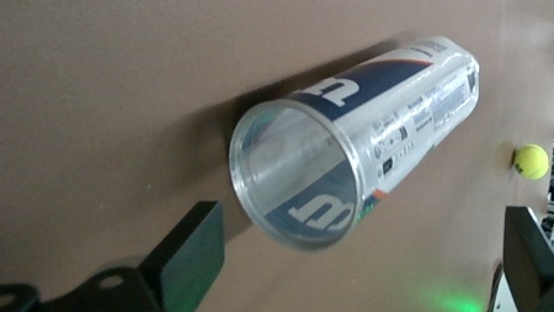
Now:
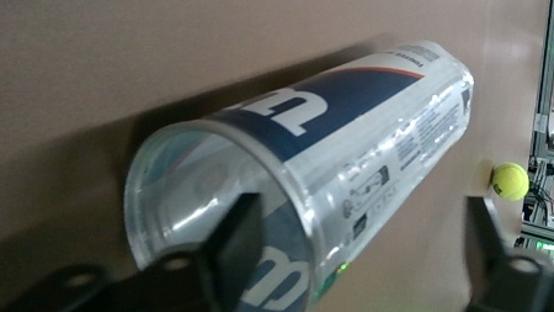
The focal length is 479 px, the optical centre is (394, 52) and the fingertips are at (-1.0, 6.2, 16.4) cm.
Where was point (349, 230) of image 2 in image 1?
[380, 167]
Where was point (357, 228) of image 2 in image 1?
[385, 167]
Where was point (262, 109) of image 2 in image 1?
[315, 91]
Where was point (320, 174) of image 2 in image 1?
[357, 129]
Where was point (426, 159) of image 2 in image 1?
[439, 127]
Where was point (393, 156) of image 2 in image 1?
[409, 120]
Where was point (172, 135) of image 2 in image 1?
[260, 113]
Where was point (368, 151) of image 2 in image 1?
[390, 115]
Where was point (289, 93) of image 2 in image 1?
[332, 80]
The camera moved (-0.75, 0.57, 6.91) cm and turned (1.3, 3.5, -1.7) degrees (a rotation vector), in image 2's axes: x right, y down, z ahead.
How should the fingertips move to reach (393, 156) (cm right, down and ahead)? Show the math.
Match in image 1: (409, 120)
Lens distortion: small, but there's too little parallax to triangulate reliably
Depth by eye ~ 19.4 cm
Right of the camera = (x - centre x) * depth / focal length = (393 - 394) * 19.4 / 479 = 0.0 cm
Down from the camera = (y - centre y) * depth / focal length = (156 - 52) * 19.4 / 479 = 4.2 cm
From the fingertips = (right, down, depth) - fingertips = (0.0, 4.2, 19.4) - (-1.0, 6.2, 16.4) = (1.0, -2.0, 3.0) cm
Is that point where the fingertips would close? no
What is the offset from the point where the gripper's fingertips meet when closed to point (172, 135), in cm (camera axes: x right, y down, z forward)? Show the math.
Match in image 1: (260, 113)
Lens distortion: small
Without the rotation = (260, 113) rotated by (-1.3, -3.5, 1.7) degrees = (225, 121)
Parallax in x = 225 - 172 = 53 px
Pixels from centre = 225 - 394 = -169 px
Depth = (focal length * move right - pixels from centre * move ahead) / parallax = (479 * (-0.75) - (-169) * 6.91) / 53 = (-359.25 - (-1167.79)) / 53 = 808.54 / 53 = 15.3 cm
Right of the camera = (x - centre x) * depth / focal length = (172 - 394) * 15.3 / 479 = -7.1 cm
Down from the camera = (y - centre y) * depth / focal length = (135 - 52) * 15.3 / 479 = 2.7 cm
From the fingertips = (right, down, depth) - fingertips = (-7.1, 2.7, 15.3) - (-1.0, 6.2, 16.4) = (-6.1, -3.5, -1.1) cm
Is that point where the fingertips would close? no
